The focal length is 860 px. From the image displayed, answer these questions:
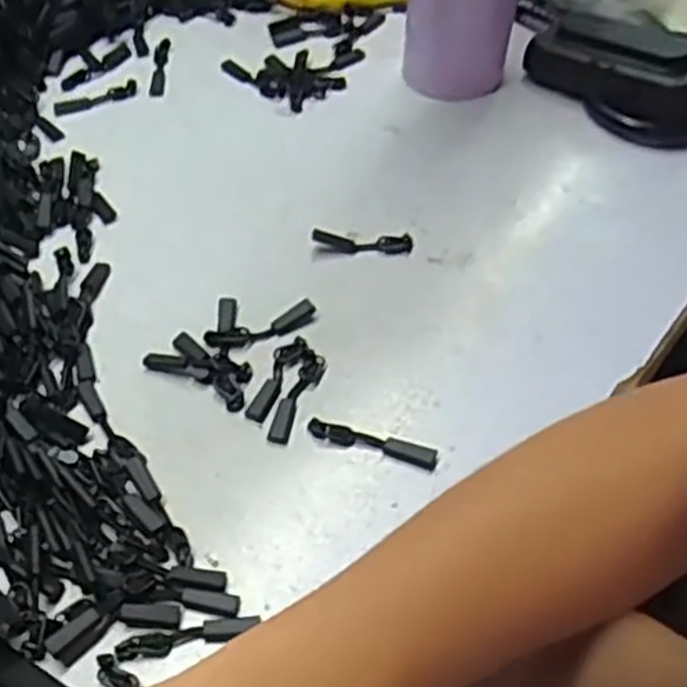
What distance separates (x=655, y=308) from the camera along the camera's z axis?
0.46 metres

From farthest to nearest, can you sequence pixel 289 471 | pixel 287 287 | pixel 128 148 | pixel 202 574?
pixel 128 148 > pixel 287 287 > pixel 289 471 > pixel 202 574

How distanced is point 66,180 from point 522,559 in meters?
0.37

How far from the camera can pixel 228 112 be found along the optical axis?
1.874ft

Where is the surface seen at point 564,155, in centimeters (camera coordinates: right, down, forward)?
(12.7, -10.6, 53.6)

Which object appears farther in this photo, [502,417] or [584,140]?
[584,140]

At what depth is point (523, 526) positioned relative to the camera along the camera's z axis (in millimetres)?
279

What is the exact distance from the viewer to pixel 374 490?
383mm

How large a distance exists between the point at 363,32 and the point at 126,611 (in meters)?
0.44

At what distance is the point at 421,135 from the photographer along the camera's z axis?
0.55 meters

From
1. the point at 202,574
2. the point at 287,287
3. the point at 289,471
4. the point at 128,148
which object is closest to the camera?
the point at 202,574

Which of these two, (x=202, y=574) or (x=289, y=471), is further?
(x=289, y=471)

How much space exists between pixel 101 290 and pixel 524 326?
223 millimetres

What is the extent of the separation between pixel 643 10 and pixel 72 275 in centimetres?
40.9

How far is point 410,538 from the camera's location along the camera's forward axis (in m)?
0.29

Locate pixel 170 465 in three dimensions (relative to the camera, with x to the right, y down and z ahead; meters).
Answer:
(-0.081, 0.057, 0.387)

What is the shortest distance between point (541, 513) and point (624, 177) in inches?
11.86

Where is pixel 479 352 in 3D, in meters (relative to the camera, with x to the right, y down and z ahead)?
(0.065, 0.007, 0.433)

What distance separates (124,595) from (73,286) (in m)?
0.19

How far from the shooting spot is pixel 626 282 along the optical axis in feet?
1.55

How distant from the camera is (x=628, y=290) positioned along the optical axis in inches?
18.43

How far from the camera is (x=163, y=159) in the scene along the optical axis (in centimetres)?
53.4

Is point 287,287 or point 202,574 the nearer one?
point 202,574
